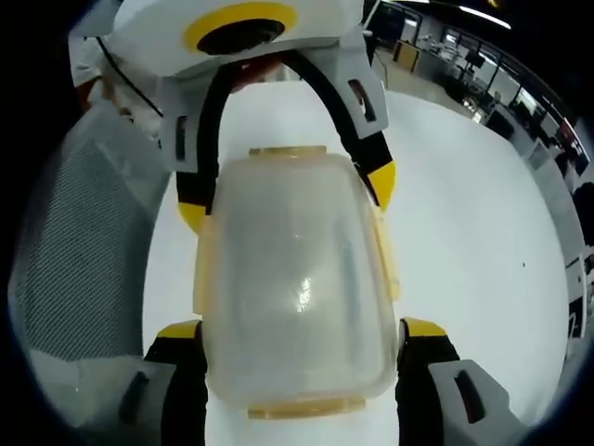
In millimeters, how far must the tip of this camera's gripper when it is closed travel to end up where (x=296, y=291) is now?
27

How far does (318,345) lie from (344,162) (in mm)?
169

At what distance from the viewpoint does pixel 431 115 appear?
13.93 inches

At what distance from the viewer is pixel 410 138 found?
0.937 feet

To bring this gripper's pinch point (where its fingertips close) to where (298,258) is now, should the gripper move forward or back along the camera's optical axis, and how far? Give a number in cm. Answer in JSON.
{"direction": "forward", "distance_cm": 3.3}

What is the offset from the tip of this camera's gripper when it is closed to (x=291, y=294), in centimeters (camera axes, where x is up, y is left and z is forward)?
(0.5, 1.8, 2.0)

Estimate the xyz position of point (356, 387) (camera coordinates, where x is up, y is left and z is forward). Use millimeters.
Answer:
(-119, -42, 108)

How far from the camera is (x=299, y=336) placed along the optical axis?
132 mm

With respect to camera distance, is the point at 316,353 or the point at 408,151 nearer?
the point at 316,353

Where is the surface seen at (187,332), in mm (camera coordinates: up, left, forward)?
(-53, 58, 79)

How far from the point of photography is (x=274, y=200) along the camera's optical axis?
0.18m

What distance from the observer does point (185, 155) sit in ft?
0.31

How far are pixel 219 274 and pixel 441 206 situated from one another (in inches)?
10.92

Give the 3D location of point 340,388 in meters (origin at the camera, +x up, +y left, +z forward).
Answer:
(-0.118, -0.029, 0.108)

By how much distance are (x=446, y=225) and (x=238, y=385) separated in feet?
0.93

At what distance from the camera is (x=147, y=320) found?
14.5 centimetres

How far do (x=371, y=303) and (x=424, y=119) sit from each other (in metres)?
0.43

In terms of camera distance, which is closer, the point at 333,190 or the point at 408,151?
the point at 333,190

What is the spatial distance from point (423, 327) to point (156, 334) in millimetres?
229

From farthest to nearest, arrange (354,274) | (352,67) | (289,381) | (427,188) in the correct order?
(427,188) → (354,274) → (289,381) → (352,67)

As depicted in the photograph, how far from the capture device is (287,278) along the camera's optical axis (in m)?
0.15

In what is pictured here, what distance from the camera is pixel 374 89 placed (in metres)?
0.08

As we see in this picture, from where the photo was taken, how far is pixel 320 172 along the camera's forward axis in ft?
0.62

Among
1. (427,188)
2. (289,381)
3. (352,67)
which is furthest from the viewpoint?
(427,188)

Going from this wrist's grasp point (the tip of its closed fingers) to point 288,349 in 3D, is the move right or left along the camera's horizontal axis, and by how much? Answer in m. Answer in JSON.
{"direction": "left", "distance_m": 0.021}

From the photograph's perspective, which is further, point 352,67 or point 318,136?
point 318,136

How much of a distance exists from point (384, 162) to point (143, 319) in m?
0.26
